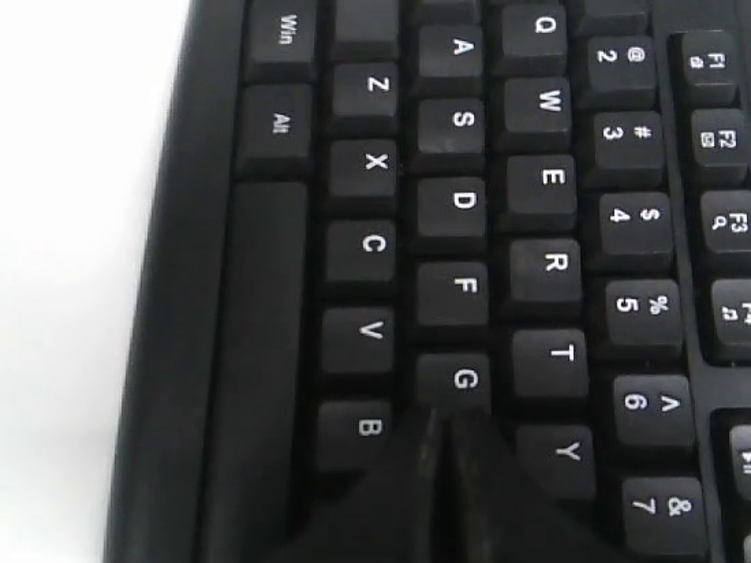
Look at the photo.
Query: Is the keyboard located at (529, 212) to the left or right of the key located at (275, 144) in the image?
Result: right
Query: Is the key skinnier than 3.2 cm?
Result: yes
